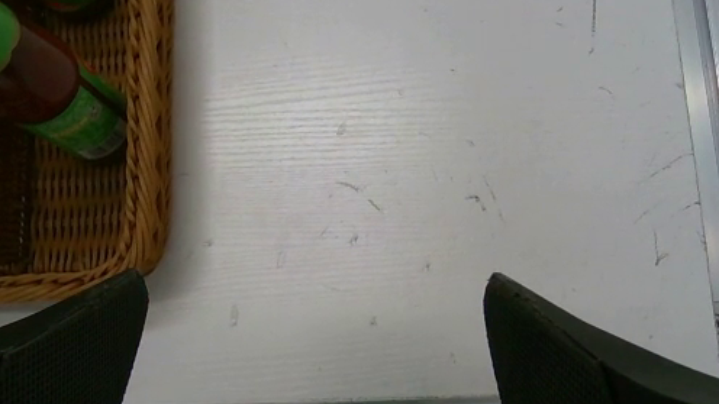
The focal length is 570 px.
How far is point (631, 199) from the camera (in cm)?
37.3
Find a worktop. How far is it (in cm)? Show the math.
Pixel: (452, 84)
Edges: (174, 136), (687, 124)
Span in pixels = √((687 - 174)² + (136 - 124)²) = 513 px
Physical span ≈ 34.9 cm
Distance from the camera = focal length · physical span / span in pixels = 570 · 34.9 / 513 = 38.8 cm
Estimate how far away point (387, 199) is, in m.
0.38
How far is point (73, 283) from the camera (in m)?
0.33
